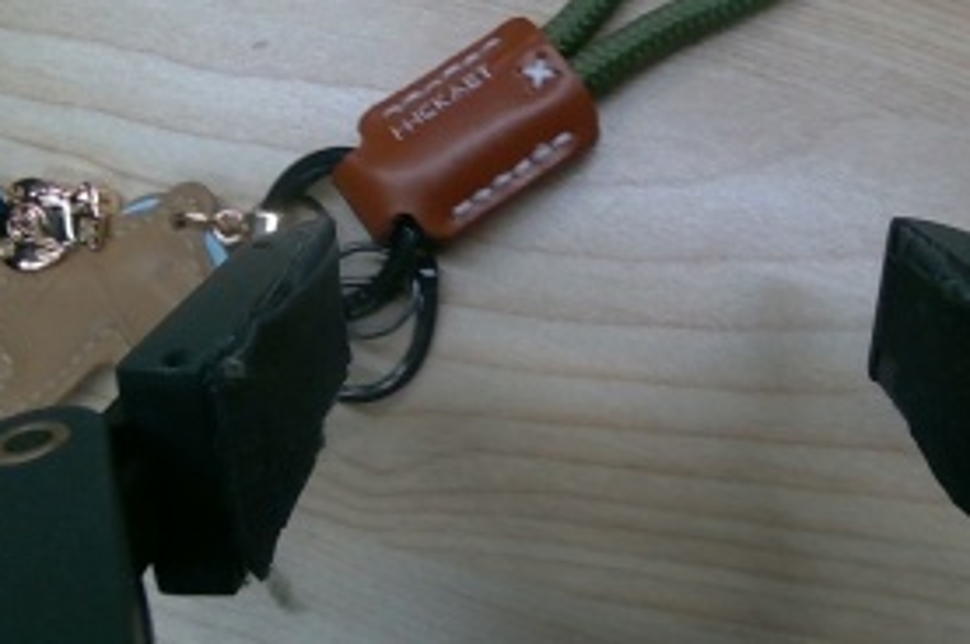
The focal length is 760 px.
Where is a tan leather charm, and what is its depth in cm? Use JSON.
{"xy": [485, 127], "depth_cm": 11.4}
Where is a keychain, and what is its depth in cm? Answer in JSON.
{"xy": [47, 271], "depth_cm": 12.1}
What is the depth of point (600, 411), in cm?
12.0
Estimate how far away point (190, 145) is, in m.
0.129
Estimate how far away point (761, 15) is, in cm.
13.0
